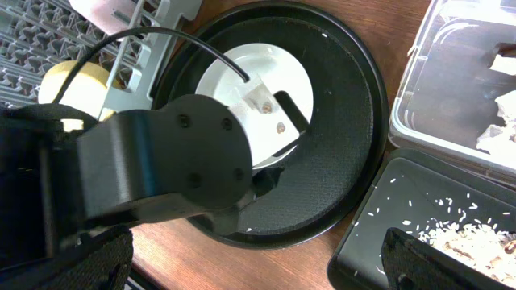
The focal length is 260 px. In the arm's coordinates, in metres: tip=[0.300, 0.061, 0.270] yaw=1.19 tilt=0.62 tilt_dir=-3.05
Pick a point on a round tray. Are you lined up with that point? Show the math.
Round tray: at (330, 166)
Where the gripper would land if lowered vertically: (320, 193)
Offset right in the image ≈ 0.015 m
Offset up in the image ≈ 0.036 m
Image right, in the arm's axes = (cos(yaw), sin(yaw)) = (cos(1.19), sin(1.19)) = (0.372, 0.928)
Image up, in the arm's axes = (-sin(yaw), cos(yaw)) = (-0.928, 0.372)
Move = offset right × image right + offset up × image up = 0.015 × (0.372, 0.928) + 0.036 × (-0.928, 0.372) = (-0.028, 0.027) m
New position = tip + move = (0.300, 0.061) + (-0.028, 0.027) = (0.272, 0.088) m
Distance to move = √((-0.028)² + 0.027²) = 0.039 m
Lined up (within 0.02 m)? 0.039 ≥ 0.02, so no
